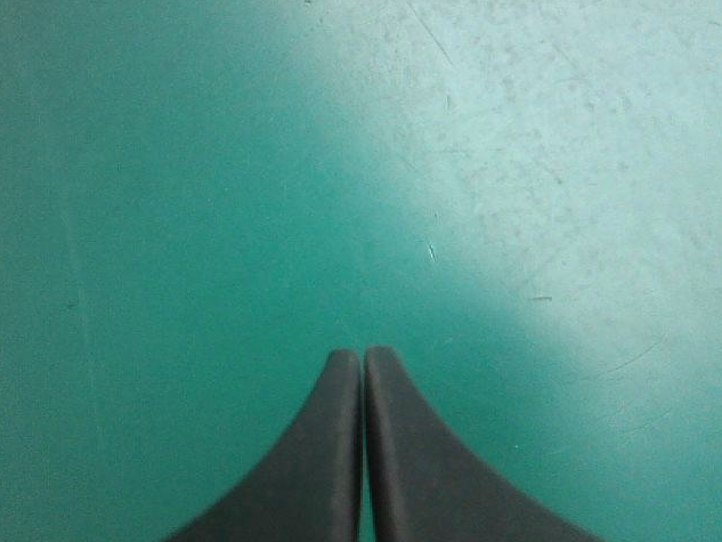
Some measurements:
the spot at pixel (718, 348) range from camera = 23.0 cm
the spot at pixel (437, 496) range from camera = 6.8 cm
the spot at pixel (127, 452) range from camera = 29.5 cm
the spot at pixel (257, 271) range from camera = 28.0 cm
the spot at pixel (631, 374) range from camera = 23.8 cm
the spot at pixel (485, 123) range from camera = 25.4 cm
